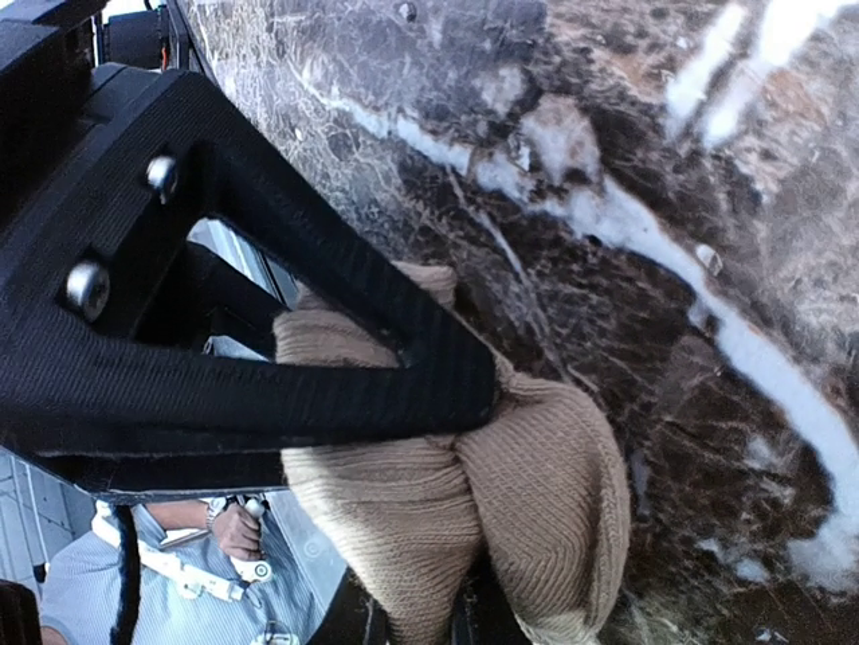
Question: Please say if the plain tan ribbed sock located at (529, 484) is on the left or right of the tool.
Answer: right

